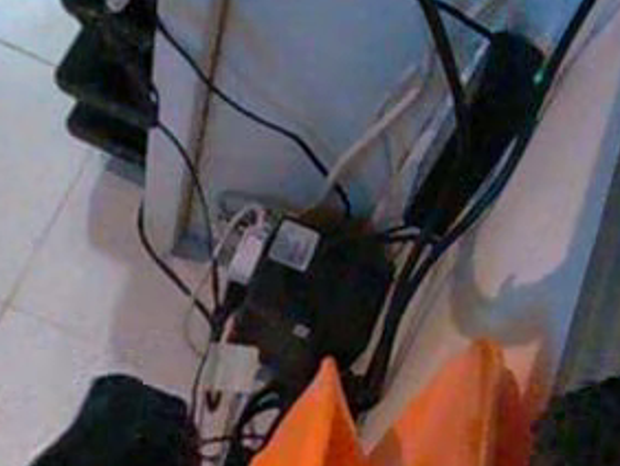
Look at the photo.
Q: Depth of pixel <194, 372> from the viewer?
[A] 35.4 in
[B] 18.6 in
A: A
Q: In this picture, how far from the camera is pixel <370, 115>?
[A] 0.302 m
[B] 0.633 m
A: B
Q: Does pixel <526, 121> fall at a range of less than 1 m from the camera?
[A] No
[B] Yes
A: B
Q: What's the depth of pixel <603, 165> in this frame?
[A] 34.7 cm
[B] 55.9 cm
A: A
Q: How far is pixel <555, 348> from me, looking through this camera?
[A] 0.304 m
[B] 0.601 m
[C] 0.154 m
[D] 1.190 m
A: A
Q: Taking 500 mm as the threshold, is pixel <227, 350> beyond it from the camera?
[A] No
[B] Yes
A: B
